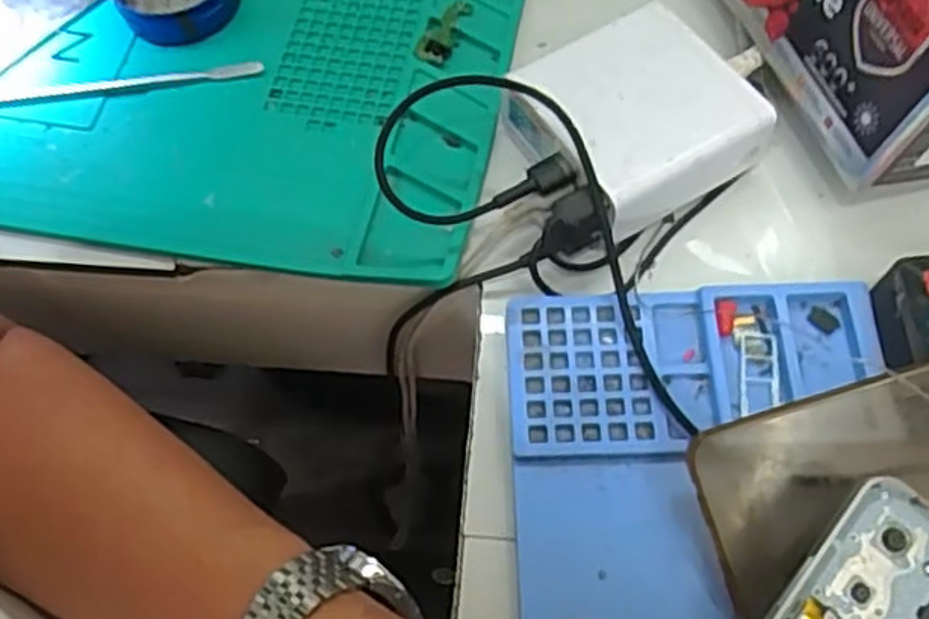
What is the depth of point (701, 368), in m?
0.352
